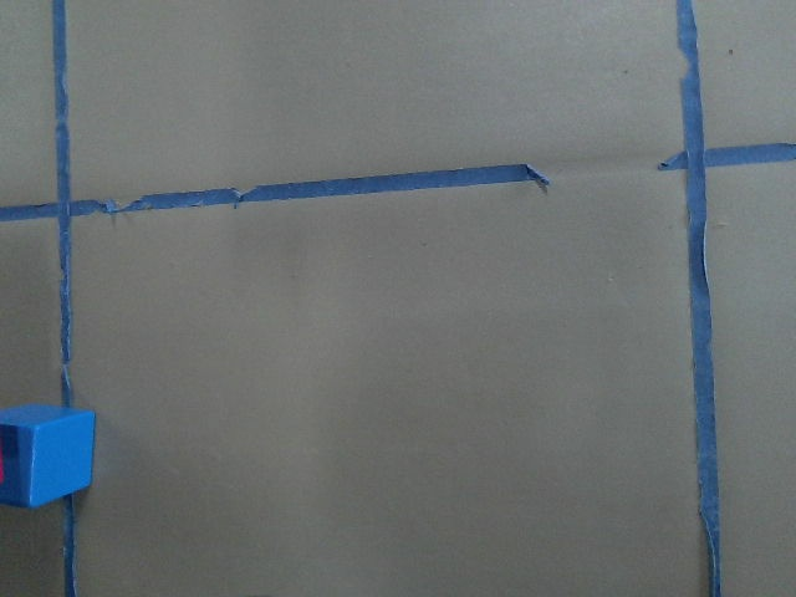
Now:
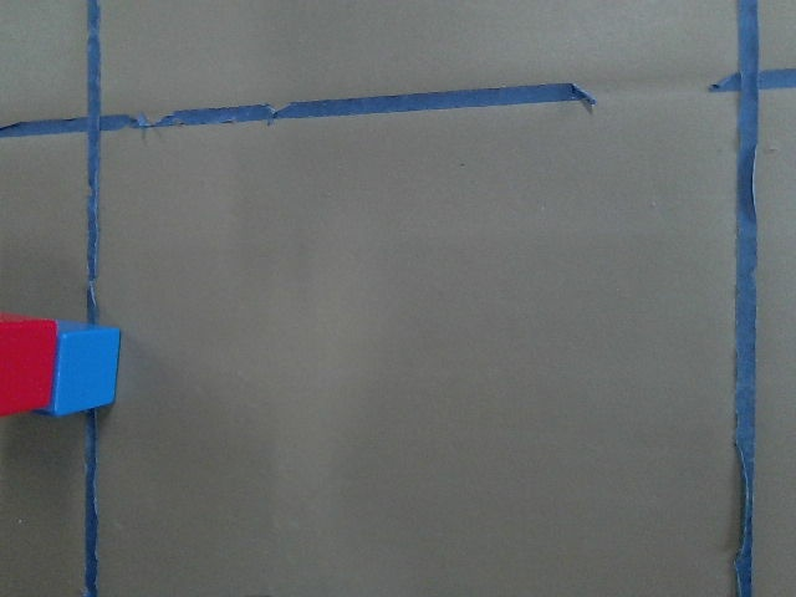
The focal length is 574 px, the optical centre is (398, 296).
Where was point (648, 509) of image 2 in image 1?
[619, 579]
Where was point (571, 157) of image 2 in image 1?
[529, 235]
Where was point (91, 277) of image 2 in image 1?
[65, 361]
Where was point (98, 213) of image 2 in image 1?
[71, 297]
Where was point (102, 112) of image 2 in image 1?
[72, 198]
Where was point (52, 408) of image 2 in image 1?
[26, 499]
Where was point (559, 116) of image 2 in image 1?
[515, 196]
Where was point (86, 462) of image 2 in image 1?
[64, 545]
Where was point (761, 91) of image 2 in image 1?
[708, 169]
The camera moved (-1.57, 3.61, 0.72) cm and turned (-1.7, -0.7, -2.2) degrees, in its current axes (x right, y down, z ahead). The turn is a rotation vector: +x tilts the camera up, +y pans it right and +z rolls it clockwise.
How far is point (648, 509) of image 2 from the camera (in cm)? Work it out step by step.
Match in image 1: (619, 579)
Lens distortion: small
Corrected for the turn = (619, 579) rotated by (1.7, 0.7, 2.2) degrees = (613, 568)
Disparity in y = 568 - 509 = 59 px
Pixels from centre = 568 - 296 = 272 px
Depth = (focal length * move down - pixels from centre * move ahead) / disparity = (574 * 3.61 - 272 * 0.72) / 59 = (2072.14 - 195.84) / 59 = 1876.3 / 59 = 31.8 cm
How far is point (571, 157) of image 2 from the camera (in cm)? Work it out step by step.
Match in image 1: (529, 235)
Lens distortion: small
Corrected for the turn = (529, 235) rotated by (1.7, 0.7, 2.2) degrees = (539, 223)
Disparity in y = 223 - 157 = 66 px
Pixels from centre = 223 - 296 = -73 px
Depth = (focal length * move down - pixels from centre * move ahead) / disparity = (574 * 3.61 - (-73) * 0.72) / 66 = (2072.14 - (-52.56)) / 66 = 2124.7 / 66 = 32.2 cm
